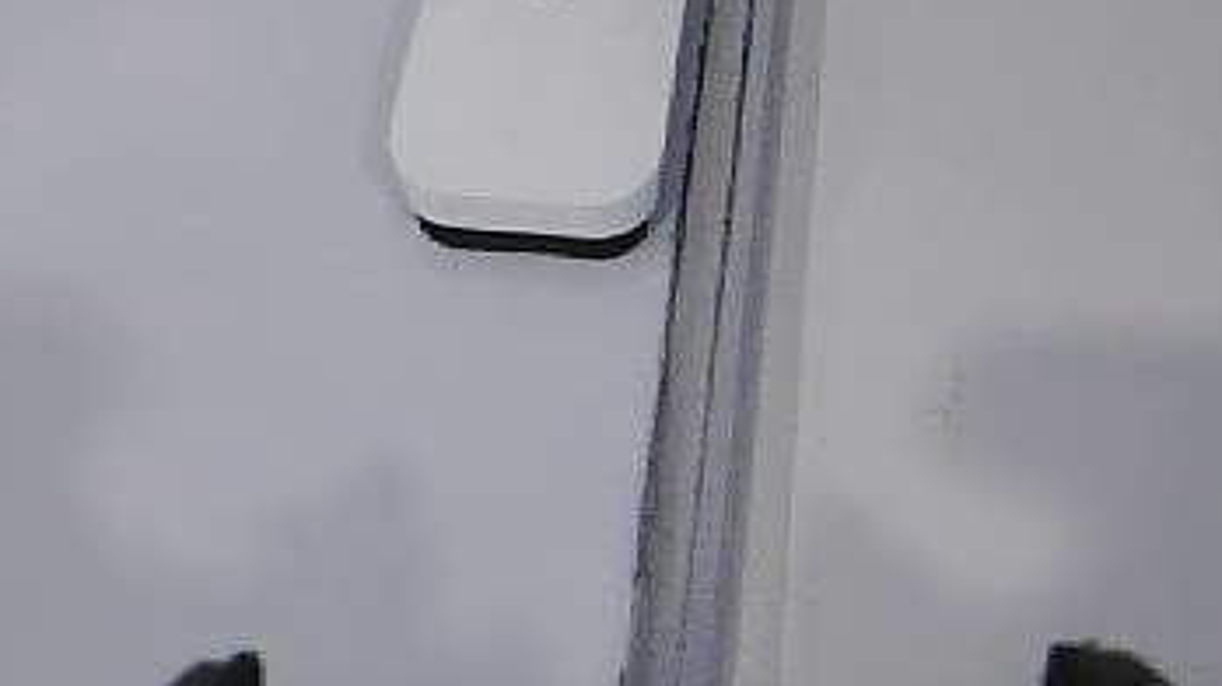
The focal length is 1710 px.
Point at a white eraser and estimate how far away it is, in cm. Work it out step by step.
Location: (544, 47)
Opposite edges: (423, 15), (678, 57)
Size in pixels = sqrt((678 - 423)^2 + (57 - 15)^2) = 258 px
True size ≈ 6.0 cm
Distance = focal length * true size / size in pixels = 1710 * 6.0 / 258 = 39.8 cm
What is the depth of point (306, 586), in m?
0.339
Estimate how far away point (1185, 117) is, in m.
0.422
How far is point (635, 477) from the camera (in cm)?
34.9
